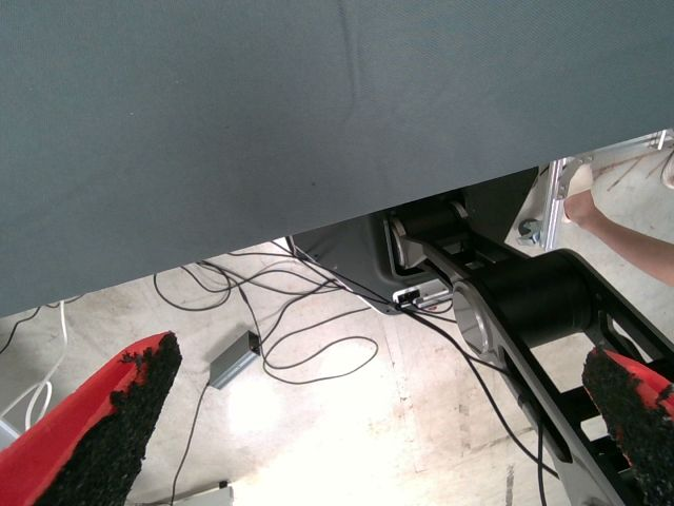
### Where along the depth axis is the point at (x=651, y=195), counting from the camera?
A: 278 centimeters
B: 102 centimeters
C: 169 centimeters
D: 459 centimeters
C

### Tell me how far into the scene the point at (x=479, y=112) sits, measured from the camera.
A: 25 centimeters
B: 12 centimeters
C: 54 centimeters
A

### what depth is the point at (x=233, y=193) at
A: 12 centimeters
B: 3 centimeters
C: 6 centimeters
D: 24 centimeters
D

### Determine whether the point at (x=348, y=435) or the point at (x=88, y=484) is closer to the camera.
A: the point at (x=88, y=484)
B: the point at (x=348, y=435)
A

### Can you tell if the point at (x=20, y=216) is more than 10 centimeters away from the camera?
A: No
B: Yes
B

### What's the range from the camera to the point at (x=522, y=394)?
A: 50 centimeters
B: 81 centimeters
C: 30 centimeters
D: 18 centimeters
A

### How far does the point at (x=651, y=195) sit from the point at (x=522, y=394)?
A: 82 centimeters
B: 165 centimeters
B

